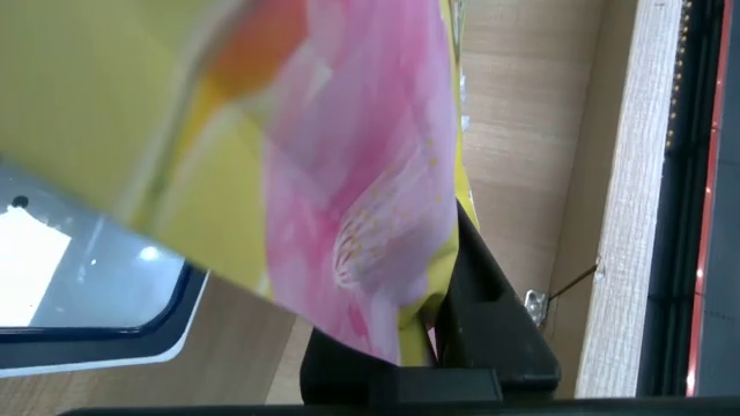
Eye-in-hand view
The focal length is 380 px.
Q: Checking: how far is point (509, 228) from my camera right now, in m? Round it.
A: 0.37 meters
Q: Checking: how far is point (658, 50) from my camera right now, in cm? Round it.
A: 25 centimeters
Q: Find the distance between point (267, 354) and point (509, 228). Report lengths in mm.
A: 263 millimeters
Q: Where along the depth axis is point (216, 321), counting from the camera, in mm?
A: 288 millimeters
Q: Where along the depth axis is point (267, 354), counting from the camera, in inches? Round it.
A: 14 inches
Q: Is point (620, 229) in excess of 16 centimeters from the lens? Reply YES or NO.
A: YES
